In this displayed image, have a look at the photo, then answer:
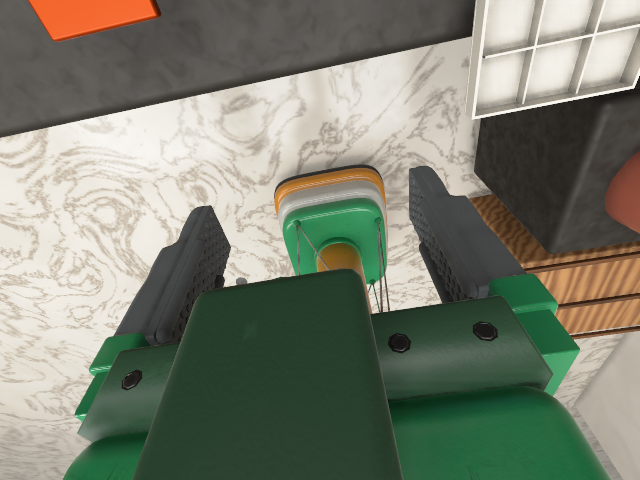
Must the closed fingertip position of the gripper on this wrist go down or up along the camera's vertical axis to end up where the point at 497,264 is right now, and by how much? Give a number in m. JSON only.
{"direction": "down", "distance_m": 0.022}

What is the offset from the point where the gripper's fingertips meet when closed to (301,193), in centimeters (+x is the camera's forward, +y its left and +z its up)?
(103.2, 6.7, 16.1)

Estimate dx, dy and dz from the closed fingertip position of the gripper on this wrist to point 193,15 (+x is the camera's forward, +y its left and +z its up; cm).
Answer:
(22.8, 15.2, 26.1)

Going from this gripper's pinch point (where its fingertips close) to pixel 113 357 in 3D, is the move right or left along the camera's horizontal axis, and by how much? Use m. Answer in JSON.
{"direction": "left", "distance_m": 0.055}

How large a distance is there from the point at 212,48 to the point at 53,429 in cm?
380.8

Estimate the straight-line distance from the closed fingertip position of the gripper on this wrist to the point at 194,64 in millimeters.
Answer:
378

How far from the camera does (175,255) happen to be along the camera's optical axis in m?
0.123

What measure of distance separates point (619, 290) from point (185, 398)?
5.415 ft

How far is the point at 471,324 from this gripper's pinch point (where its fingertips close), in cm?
10.3

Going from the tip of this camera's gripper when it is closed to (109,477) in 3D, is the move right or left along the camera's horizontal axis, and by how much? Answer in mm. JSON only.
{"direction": "left", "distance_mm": 34}

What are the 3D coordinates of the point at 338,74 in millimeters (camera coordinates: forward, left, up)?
(1102, -65, 580)

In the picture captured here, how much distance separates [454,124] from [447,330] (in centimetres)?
134.9

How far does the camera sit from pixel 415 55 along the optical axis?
1074 millimetres

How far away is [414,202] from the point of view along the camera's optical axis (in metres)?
0.145

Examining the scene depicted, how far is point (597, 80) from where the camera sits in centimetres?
40.8

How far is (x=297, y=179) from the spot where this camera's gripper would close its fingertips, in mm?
1109

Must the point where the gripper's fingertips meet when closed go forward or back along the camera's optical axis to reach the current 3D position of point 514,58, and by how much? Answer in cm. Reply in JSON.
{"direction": "forward", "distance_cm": 23.0}

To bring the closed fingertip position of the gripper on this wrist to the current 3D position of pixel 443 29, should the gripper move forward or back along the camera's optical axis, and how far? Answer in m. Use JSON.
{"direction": "forward", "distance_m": 0.247}

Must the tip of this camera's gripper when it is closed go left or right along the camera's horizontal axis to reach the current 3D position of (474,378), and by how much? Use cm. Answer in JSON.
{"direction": "right", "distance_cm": 3.2}

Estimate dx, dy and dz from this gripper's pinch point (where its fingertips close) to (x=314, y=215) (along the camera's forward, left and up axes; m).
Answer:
(0.957, 0.016, 0.072)
